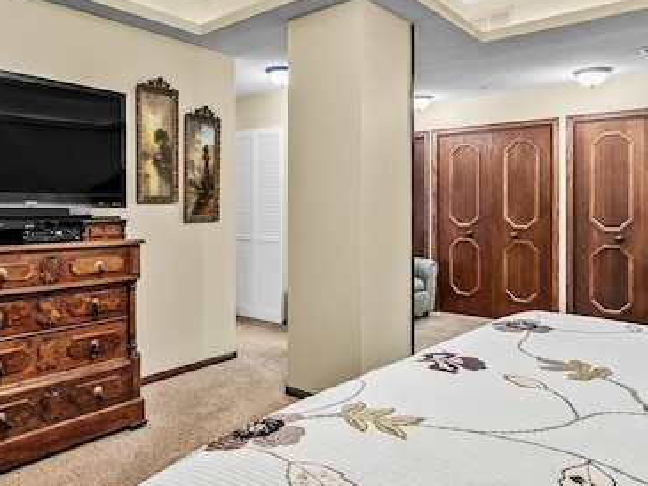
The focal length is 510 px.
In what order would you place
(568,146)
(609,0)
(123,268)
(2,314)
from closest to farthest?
(2,314)
(123,268)
(609,0)
(568,146)

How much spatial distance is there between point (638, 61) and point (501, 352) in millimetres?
3751

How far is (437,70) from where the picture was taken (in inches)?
180

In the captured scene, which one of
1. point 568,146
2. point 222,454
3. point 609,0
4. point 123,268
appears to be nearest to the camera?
point 222,454

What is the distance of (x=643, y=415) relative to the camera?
1373 millimetres

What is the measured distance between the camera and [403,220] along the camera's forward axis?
3.36 metres

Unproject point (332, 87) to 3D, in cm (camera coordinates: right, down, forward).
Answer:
(5, -94, 303)

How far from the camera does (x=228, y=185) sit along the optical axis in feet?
13.5

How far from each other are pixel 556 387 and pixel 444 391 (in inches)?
12.9

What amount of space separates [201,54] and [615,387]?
3.37 meters

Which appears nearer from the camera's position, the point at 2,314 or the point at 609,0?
the point at 2,314

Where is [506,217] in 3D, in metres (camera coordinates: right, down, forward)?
(1.94, -0.30, 5.71)

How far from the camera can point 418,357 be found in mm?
1848

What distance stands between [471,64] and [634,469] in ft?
13.0

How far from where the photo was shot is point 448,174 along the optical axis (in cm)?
605

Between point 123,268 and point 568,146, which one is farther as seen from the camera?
point 568,146

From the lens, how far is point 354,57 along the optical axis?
9.59ft

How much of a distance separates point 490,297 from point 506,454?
195 inches

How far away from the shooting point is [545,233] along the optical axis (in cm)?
549

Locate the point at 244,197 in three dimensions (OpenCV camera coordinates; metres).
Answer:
(-0.91, -0.52, 5.67)

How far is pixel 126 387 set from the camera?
2.81 meters

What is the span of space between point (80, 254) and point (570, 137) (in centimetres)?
475

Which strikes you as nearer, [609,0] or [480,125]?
[609,0]
